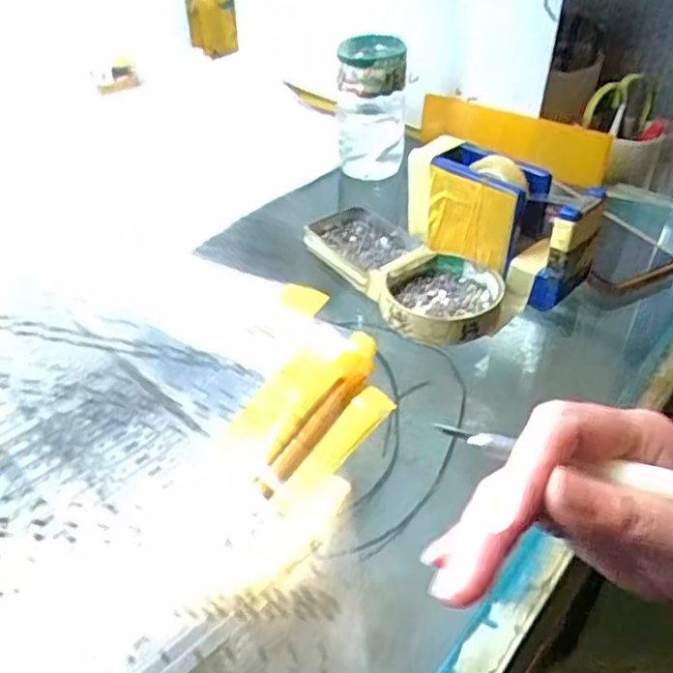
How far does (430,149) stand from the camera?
0.475 metres

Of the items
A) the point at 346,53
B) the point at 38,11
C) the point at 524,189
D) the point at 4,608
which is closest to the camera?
the point at 4,608

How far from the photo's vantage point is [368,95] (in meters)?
0.582

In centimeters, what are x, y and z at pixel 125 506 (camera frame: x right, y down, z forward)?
(-9.9, 7.9, 30.6)

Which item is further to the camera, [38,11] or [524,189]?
[38,11]

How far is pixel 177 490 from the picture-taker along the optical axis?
1.034 ft

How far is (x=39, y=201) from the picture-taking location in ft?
2.569

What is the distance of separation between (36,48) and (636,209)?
2.173 ft

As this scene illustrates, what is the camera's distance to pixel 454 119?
2.276 ft

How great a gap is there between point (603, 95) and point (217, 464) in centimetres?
53.0

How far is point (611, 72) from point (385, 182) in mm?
284

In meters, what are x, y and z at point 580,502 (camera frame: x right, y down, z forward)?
(0.075, 0.051, 0.201)

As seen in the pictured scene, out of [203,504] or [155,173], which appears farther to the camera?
[155,173]

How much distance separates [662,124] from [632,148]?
33 mm

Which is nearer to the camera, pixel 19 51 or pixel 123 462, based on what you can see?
pixel 123 462

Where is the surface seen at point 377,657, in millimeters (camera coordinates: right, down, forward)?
(18, 140, 285)

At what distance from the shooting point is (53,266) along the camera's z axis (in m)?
0.809

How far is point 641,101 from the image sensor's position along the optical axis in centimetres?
64.9

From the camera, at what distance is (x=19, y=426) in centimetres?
34.3

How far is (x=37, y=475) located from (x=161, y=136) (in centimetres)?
56.8

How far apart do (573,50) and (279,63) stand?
1.710ft

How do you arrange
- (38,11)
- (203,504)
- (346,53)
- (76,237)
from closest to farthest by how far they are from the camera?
(203,504) → (346,53) → (38,11) → (76,237)

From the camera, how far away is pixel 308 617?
23.7cm
